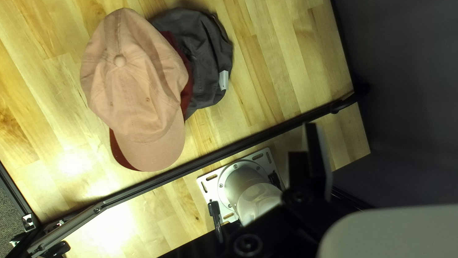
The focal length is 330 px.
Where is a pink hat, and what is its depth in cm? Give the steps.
Location: (133, 68)
Edge pixels: (100, 117), (181, 59)
Apparent span = √((181 - 100)² + (117 - 59)²) = 100 px
Physical span ≈ 16.6 cm
Depth = focal length × physical span / apparent span = 330 × 16.6 / 100 = 54.8 cm
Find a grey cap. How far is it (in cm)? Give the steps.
Location: (194, 27)
Edge pixels: (181, 7), (216, 102)
Apparent span = √((216 - 181)² + (102 - 7)²) = 101 px
Physical span ≈ 18.6 cm
Depth = focal length × physical span / apparent span = 330 × 18.6 / 101 = 60.8 cm
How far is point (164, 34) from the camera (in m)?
0.590
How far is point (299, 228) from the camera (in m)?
0.098
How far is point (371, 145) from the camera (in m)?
0.855
